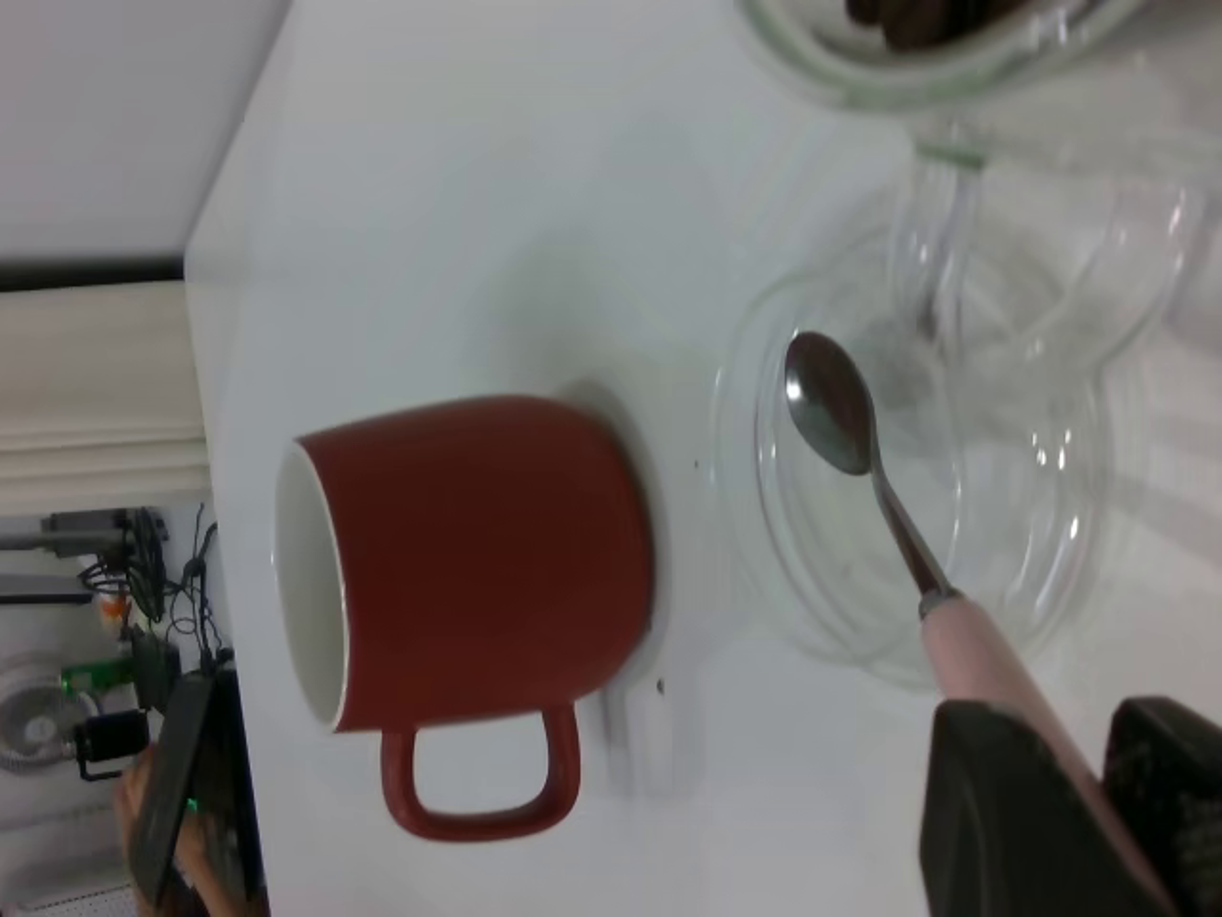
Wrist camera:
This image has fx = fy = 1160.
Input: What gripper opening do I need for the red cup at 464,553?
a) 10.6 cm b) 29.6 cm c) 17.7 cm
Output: a)
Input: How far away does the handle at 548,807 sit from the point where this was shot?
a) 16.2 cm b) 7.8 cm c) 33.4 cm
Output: c)
